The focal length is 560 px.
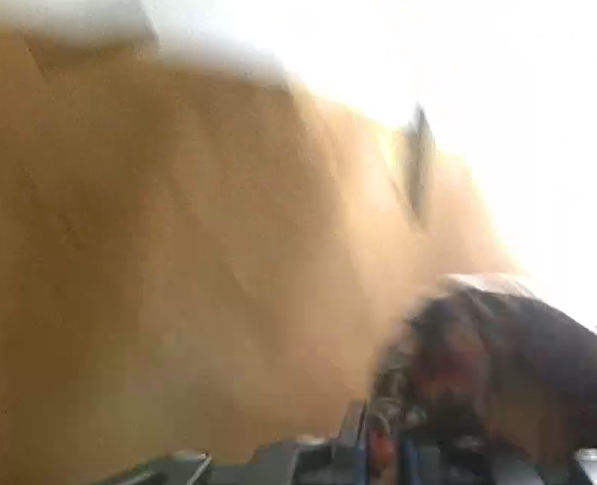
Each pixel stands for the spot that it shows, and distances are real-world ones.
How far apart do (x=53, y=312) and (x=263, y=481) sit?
1.267 ft

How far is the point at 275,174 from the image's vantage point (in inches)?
17.76

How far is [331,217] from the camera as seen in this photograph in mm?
456

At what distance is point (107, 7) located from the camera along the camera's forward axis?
44.6 cm

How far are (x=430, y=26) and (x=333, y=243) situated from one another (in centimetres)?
23.6

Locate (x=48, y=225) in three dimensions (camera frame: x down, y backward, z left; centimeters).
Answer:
(-1.6, -42.0, 20.5)

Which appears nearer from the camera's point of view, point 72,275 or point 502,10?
point 72,275

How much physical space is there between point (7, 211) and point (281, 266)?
236mm

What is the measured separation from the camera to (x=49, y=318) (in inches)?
16.35

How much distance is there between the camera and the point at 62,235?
42.1cm

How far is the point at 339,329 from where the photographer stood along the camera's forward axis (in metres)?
0.45

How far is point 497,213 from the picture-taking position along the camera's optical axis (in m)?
0.49

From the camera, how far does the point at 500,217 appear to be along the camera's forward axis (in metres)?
0.49

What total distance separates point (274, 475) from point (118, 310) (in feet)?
1.21

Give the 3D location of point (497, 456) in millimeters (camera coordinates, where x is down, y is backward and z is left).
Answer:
(37, -87, -34)

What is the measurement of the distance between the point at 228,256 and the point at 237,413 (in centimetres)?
12.5

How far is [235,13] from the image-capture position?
1.522ft

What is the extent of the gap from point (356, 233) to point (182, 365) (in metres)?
0.18

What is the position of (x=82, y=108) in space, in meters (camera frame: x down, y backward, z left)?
(-0.112, -0.432, 0.183)

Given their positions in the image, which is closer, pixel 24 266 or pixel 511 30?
pixel 24 266

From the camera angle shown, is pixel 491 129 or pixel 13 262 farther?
pixel 491 129
